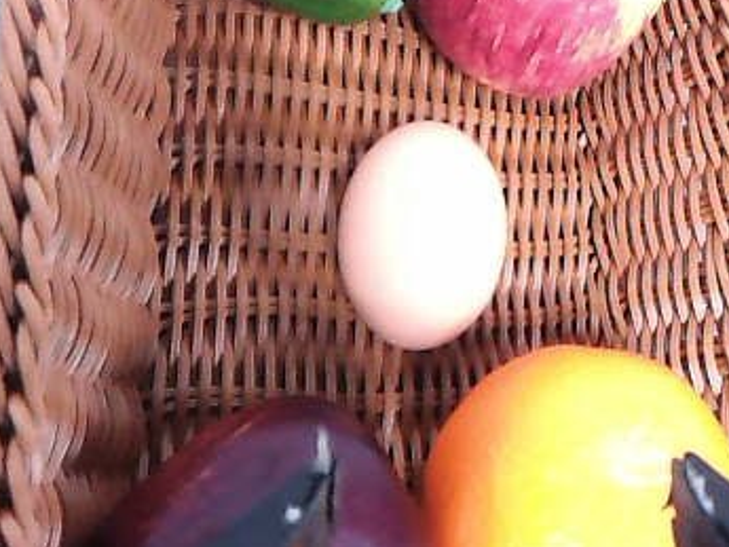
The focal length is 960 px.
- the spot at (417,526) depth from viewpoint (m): 0.200
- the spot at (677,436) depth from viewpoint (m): 0.214
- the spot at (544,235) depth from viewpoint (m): 0.294
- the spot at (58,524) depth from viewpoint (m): 0.193
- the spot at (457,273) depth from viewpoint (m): 0.238
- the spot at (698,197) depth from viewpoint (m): 0.269
